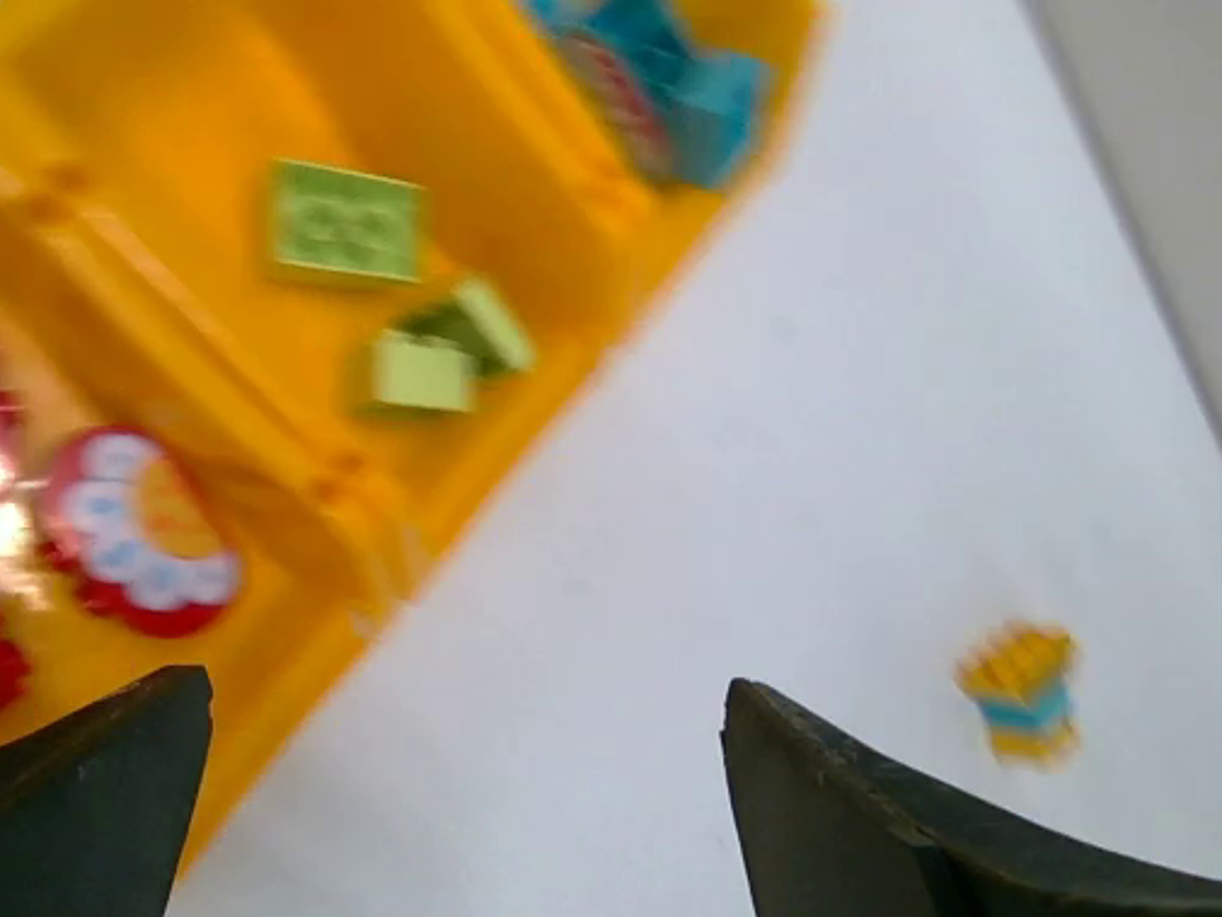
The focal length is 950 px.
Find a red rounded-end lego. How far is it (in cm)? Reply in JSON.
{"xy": [129, 526], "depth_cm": 25.6}
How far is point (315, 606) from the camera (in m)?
0.290
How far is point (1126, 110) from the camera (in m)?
0.527
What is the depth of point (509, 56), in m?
0.258
